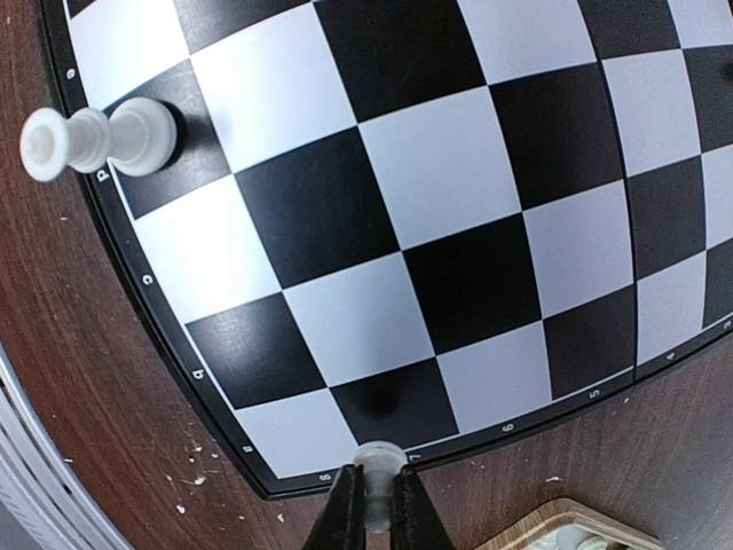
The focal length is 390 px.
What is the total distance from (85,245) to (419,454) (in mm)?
133

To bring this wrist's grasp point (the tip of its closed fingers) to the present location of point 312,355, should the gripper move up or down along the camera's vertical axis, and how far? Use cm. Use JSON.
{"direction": "up", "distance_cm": 3.2}

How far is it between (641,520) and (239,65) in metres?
0.303

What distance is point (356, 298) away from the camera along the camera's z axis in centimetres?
9.7

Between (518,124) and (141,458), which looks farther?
(141,458)

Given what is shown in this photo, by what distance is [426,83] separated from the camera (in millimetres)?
80

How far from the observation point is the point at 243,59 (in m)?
0.077

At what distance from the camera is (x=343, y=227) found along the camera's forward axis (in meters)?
0.091

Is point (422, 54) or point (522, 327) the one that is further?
point (522, 327)

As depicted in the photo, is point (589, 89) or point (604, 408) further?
point (604, 408)

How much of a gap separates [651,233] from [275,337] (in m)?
0.110

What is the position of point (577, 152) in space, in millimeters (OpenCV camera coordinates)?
(51, -30, 85)

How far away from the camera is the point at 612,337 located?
10.3 centimetres

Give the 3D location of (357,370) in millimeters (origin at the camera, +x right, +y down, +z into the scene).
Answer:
(-4, 27, 104)

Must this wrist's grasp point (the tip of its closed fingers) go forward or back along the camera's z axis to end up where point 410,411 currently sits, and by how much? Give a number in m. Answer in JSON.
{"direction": "forward", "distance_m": 0.018}

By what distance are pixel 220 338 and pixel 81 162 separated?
2.36 inches

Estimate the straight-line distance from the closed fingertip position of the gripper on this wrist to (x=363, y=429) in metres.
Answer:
0.021

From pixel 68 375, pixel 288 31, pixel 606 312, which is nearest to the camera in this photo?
pixel 288 31

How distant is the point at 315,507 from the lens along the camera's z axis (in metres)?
0.149

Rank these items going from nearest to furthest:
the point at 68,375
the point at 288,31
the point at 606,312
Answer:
1. the point at 288,31
2. the point at 606,312
3. the point at 68,375

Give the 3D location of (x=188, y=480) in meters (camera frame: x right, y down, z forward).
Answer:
(-0.083, 0.094, 0.145)

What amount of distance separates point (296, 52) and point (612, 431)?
18.1 cm

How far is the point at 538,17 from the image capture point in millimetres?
73

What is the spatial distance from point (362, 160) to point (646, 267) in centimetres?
8.7

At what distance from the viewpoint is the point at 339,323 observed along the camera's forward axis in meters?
0.099

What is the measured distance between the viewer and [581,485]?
0.150 m

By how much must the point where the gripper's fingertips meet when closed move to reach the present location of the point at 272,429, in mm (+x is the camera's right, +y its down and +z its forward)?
(-33, -6, 20)
